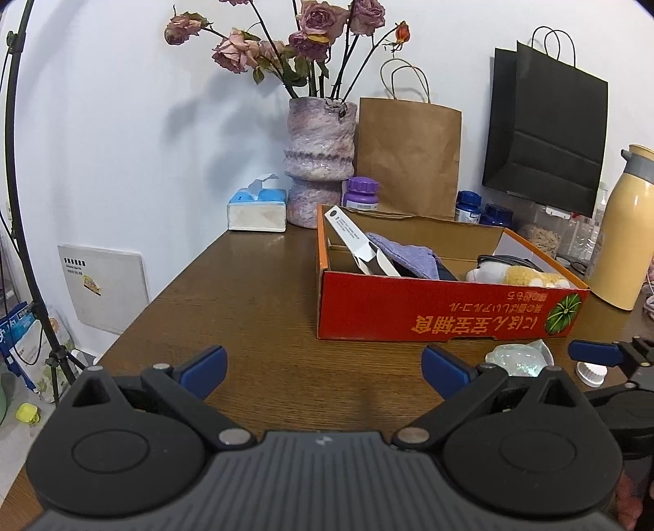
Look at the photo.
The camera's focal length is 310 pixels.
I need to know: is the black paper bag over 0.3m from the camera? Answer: Yes.
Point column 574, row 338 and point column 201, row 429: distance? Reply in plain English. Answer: The actual distance between point column 574, row 338 and point column 201, row 429 is close to 0.43m.
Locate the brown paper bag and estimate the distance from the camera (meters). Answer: column 408, row 157, 0.52m
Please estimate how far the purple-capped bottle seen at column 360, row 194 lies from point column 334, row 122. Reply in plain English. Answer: The vector from the purple-capped bottle seen at column 360, row 194 to point column 334, row 122 has a length of 0.13m.
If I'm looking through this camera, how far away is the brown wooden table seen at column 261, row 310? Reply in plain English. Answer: Looking through the camera, the brown wooden table seen at column 261, row 310 is about 0.31m away.
